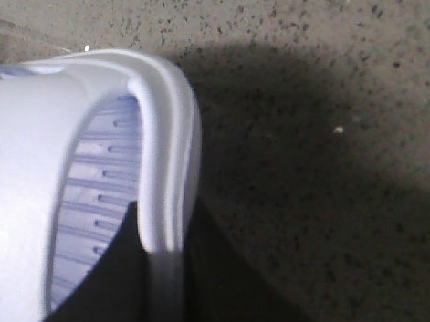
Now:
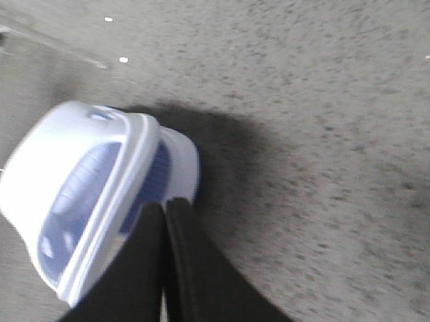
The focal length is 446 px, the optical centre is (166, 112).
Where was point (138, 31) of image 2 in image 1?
[100, 8]
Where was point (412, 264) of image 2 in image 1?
out of view
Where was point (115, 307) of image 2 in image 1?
on the gripper
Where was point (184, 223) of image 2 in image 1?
on the gripper
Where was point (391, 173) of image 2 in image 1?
out of view
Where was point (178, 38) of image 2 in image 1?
[155, 13]
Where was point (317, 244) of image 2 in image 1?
out of view
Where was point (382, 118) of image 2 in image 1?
out of view
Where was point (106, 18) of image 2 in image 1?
out of view
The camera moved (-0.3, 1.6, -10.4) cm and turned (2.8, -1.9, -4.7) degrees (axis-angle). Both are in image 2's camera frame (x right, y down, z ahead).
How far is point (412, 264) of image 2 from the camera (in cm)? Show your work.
Match in image 1: out of view, so can't triangulate
Estimated depth ≈ 17.6 cm
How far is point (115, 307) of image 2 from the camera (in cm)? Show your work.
Match in image 1: it moves with the camera, so can't triangulate
Estimated depth ≈ 7.0 cm
